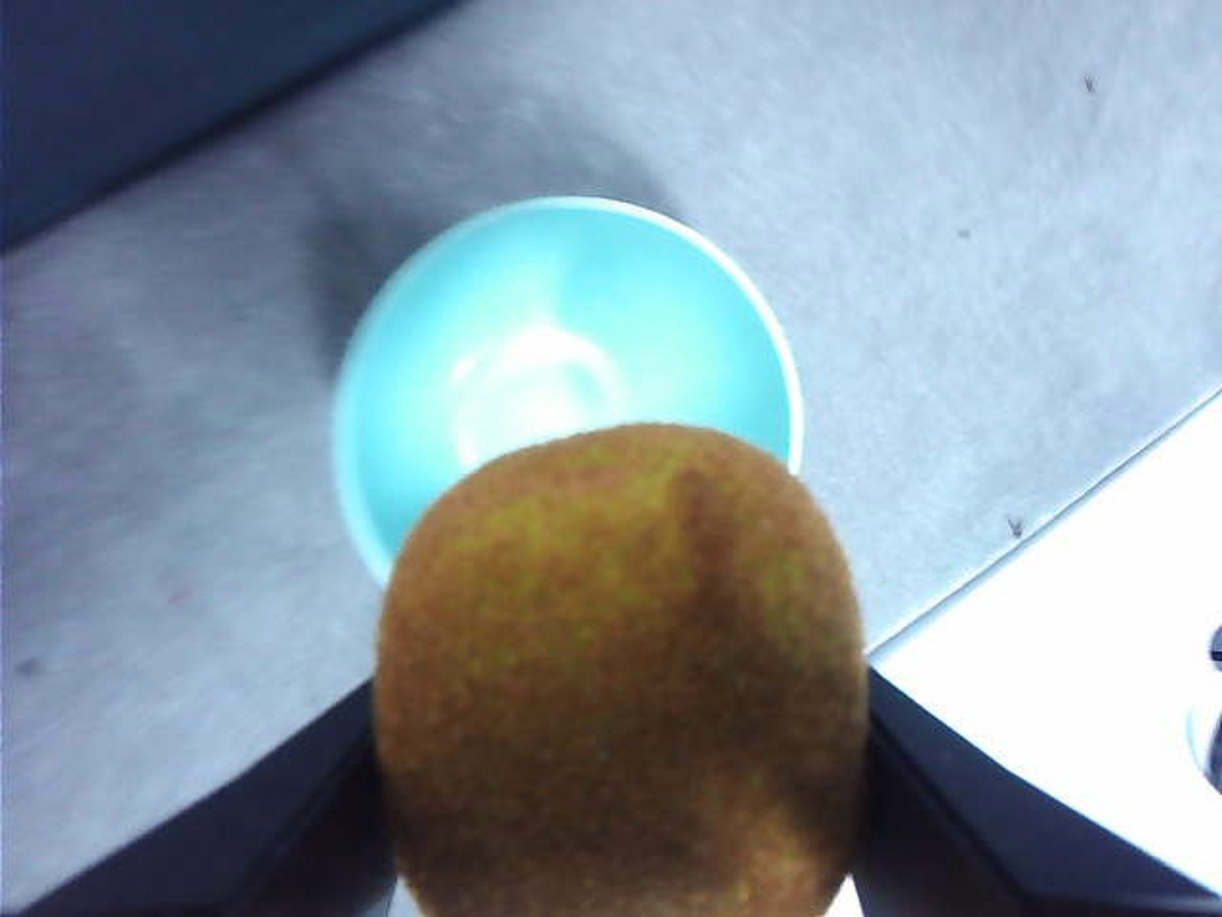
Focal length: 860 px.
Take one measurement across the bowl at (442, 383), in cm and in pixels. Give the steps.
Actual size ≈ 12.0 cm
Opposite edges: (332, 425), (768, 309)
Apparent size = √((768 - 332)² + (425 - 309)²) = 451 px
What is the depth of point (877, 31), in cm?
29.6
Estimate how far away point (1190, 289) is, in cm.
33.0
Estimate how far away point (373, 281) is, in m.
0.263
